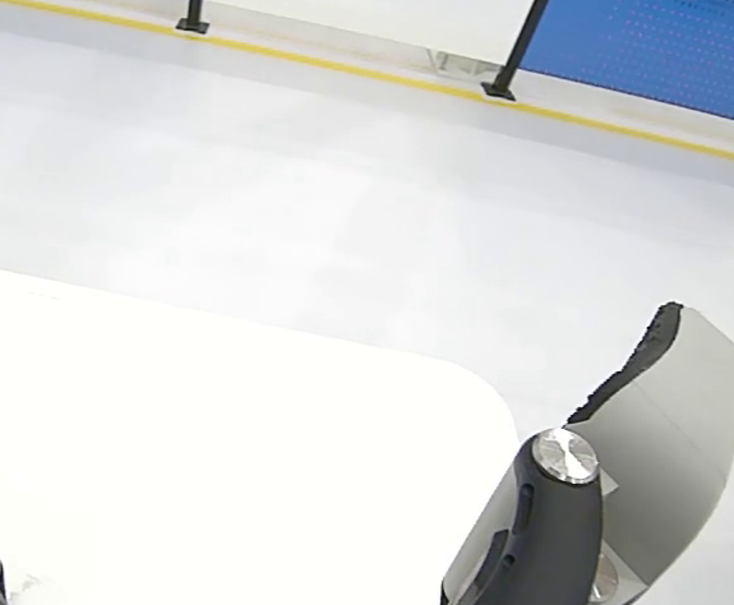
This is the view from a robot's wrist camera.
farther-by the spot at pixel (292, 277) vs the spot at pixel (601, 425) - 146 cm.
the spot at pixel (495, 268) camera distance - 181 cm.
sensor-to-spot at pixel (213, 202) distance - 167 cm.
